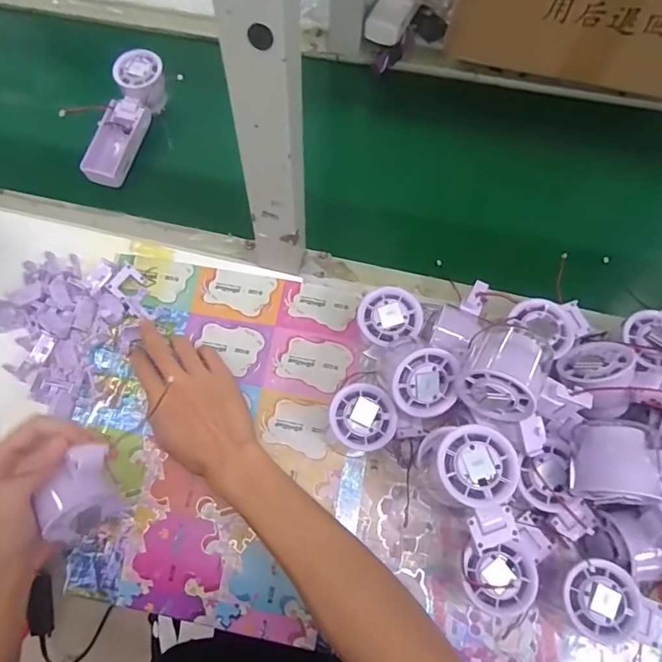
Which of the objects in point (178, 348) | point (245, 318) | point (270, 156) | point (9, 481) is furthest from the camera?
point (245, 318)

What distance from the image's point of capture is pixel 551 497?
1.350 feet

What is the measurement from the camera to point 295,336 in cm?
50.0

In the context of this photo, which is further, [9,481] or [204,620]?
[204,620]

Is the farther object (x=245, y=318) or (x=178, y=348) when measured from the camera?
(x=245, y=318)

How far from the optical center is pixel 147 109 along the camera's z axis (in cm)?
59.3

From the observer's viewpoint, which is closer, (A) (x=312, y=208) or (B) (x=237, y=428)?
(B) (x=237, y=428)

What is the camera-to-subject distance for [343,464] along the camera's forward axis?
45.6cm

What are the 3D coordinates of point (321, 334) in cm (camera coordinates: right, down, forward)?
(-1.2, 0.5, 50.3)

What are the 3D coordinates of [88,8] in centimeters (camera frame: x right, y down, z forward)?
(-34.1, -44.7, 69.4)

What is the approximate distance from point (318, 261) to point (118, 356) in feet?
0.77

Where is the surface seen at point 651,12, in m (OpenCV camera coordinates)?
(0.320, -0.318, 0.554)

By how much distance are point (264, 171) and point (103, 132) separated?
0.31m

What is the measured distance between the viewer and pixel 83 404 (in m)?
0.46

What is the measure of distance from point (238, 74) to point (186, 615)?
1.404ft

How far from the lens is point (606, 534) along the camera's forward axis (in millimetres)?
413

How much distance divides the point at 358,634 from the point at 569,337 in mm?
311

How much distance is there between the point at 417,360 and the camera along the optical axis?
40.4cm

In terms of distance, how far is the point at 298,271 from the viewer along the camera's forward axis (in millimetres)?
531

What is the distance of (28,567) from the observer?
1.092 ft

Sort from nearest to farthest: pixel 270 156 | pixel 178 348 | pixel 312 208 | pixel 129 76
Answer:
pixel 270 156 → pixel 178 348 → pixel 129 76 → pixel 312 208

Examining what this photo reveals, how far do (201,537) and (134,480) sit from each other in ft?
0.27

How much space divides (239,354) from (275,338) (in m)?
0.04
